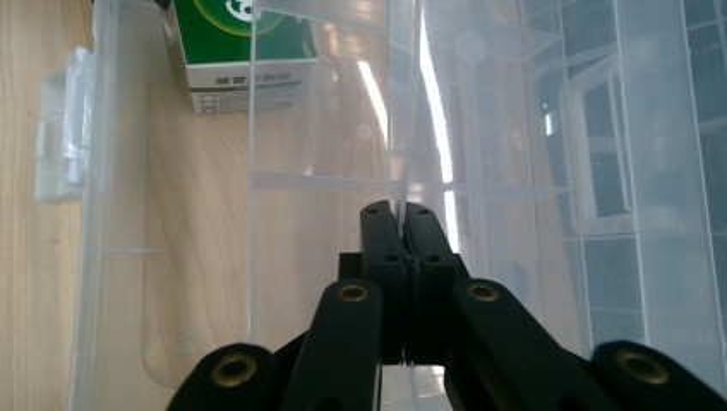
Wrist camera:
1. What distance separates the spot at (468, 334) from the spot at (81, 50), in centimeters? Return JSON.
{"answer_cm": 20}
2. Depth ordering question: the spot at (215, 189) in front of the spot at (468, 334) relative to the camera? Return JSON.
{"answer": false}
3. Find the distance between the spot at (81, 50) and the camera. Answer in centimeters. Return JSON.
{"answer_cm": 16}
